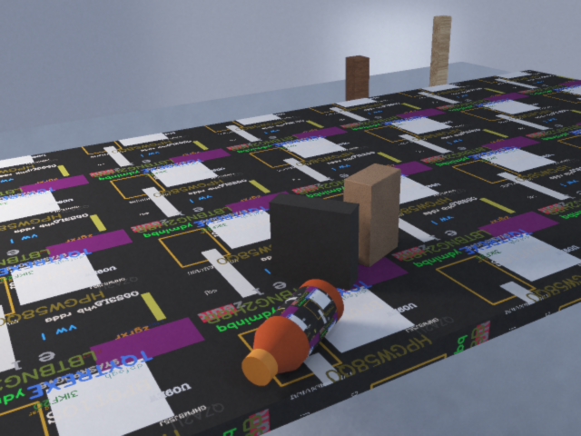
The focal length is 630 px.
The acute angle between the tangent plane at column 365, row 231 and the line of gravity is 0 degrees.
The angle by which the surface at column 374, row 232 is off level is 90 degrees.
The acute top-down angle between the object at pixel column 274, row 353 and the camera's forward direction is 30 degrees.
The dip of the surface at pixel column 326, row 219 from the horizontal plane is 90 degrees.
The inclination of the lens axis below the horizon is 24 degrees.
